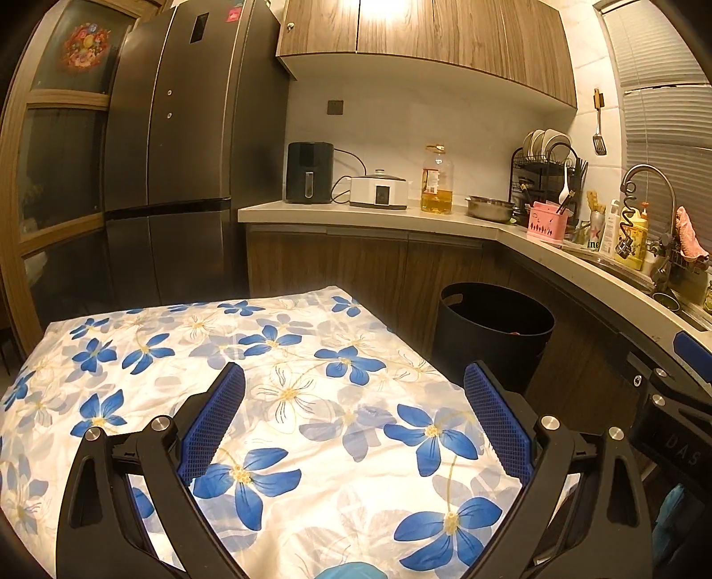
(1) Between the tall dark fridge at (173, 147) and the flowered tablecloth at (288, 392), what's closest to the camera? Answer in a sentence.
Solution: Depth-wise, of the tall dark fridge at (173, 147) and the flowered tablecloth at (288, 392), the nearer is the flowered tablecloth.
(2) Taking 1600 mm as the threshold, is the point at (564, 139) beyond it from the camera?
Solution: No.
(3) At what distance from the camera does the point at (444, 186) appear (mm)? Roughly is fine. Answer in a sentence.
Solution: The camera is separated from the point at (444, 186) by 1205 mm.
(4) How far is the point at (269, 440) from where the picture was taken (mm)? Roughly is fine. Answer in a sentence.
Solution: The distance between the lens and the point at (269, 440) is 245 mm.
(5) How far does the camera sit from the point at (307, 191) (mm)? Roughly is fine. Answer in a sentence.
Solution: The distance from the camera to the point at (307, 191) is 1169 mm.
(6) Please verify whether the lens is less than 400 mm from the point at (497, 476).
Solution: Yes.
